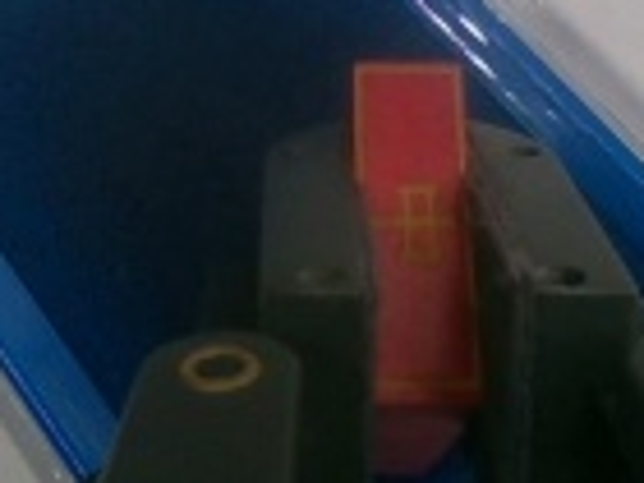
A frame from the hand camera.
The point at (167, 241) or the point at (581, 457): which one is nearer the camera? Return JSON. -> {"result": "point at (581, 457)"}
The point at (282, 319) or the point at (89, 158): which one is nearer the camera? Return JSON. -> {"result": "point at (282, 319)"}
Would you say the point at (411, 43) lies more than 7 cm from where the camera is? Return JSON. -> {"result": true}
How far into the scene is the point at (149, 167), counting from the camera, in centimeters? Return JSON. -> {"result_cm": 13.2}
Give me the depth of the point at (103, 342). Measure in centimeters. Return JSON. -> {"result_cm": 12.3}
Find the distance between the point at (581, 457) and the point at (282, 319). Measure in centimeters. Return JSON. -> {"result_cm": 2.5}
